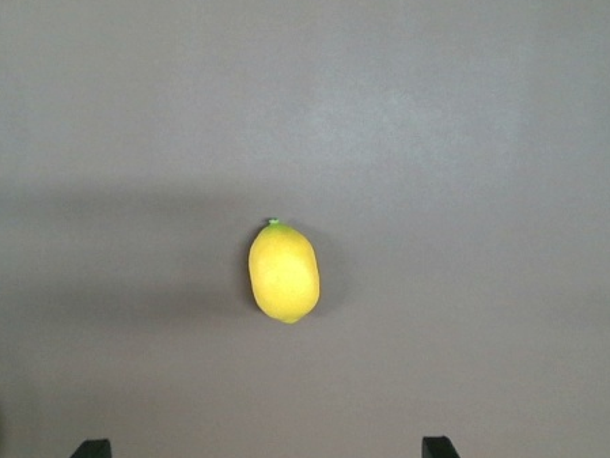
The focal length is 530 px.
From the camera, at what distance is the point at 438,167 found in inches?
19.32

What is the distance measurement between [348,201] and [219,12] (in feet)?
0.66

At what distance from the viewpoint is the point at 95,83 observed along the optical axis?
18.40 inches

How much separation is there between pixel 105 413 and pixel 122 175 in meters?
0.23

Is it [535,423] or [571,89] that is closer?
[571,89]

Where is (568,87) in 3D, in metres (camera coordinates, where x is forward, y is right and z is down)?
(0.489, 0.243, -0.130)

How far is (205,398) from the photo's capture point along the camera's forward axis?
0.51 m

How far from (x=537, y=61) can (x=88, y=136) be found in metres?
0.41

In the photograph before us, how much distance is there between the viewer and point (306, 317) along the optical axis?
1.642 ft

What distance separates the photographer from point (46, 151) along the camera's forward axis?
472 mm

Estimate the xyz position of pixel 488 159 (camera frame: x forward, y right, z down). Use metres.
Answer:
(0.492, 0.171, -0.064)

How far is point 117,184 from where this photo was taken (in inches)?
18.82

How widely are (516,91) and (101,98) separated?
37.5cm

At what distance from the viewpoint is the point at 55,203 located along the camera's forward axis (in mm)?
477

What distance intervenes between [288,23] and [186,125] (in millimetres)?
127

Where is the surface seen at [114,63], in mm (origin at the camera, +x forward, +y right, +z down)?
(466, -167, -145)

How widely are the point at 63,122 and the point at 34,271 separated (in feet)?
0.46

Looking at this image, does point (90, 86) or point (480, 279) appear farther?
point (480, 279)

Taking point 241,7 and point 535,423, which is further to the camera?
point 535,423

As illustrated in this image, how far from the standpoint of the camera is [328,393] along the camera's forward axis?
20.07 inches

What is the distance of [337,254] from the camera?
0.49m
